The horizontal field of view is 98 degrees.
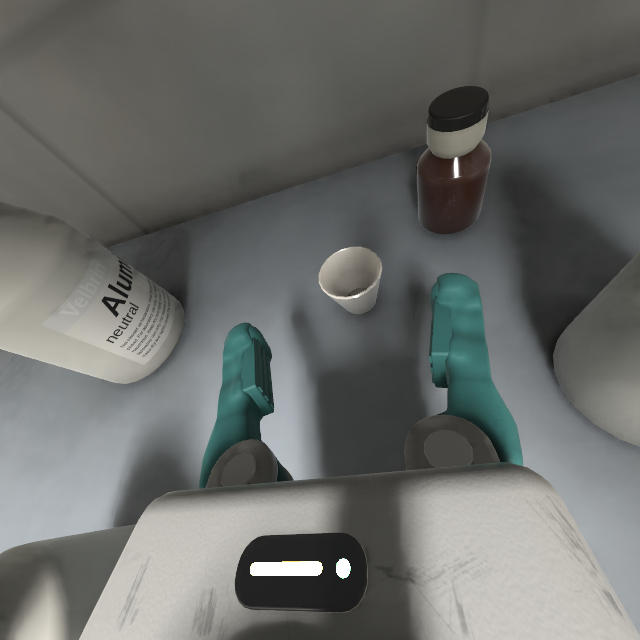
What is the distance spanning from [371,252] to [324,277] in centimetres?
3.5

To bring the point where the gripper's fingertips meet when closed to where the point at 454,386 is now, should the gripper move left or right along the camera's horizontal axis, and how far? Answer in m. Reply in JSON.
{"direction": "right", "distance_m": 0.025}

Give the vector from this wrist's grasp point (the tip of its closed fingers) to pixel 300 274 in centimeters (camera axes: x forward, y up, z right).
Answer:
(11.8, 3.9, -2.7)

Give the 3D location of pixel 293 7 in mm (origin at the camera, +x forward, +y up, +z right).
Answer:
(204, 230, -19)

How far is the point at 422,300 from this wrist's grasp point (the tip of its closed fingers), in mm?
94

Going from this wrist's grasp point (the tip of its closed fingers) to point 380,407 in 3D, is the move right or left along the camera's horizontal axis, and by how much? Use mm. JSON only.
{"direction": "right", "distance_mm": 27}

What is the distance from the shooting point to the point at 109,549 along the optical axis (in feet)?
0.415

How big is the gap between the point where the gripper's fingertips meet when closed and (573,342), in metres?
0.107

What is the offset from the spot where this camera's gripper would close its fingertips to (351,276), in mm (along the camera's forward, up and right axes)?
(82, 32, 13)

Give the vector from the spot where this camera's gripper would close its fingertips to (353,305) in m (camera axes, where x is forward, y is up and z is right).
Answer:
(0.059, 0.009, 0.012)

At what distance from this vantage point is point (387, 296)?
0.203 metres

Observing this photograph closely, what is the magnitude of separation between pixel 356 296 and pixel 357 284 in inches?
1.74

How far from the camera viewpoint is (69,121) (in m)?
0.265

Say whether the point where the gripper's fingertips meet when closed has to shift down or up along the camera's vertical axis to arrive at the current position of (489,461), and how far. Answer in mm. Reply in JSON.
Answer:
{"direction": "down", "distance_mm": 28}

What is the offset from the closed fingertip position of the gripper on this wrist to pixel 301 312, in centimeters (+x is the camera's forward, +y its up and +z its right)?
(9.8, 0.6, -2.5)

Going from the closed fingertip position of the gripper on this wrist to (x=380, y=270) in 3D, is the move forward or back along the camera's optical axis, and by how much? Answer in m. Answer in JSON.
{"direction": "forward", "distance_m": 0.048}

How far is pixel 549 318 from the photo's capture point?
0.530 ft

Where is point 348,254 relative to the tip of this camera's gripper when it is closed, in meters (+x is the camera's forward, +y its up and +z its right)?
(0.068, 0.045, 0.010)

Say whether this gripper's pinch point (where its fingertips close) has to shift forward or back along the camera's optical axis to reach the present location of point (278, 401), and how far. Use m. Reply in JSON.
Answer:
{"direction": "forward", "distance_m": 0.069}

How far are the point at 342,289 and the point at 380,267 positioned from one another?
0.042m
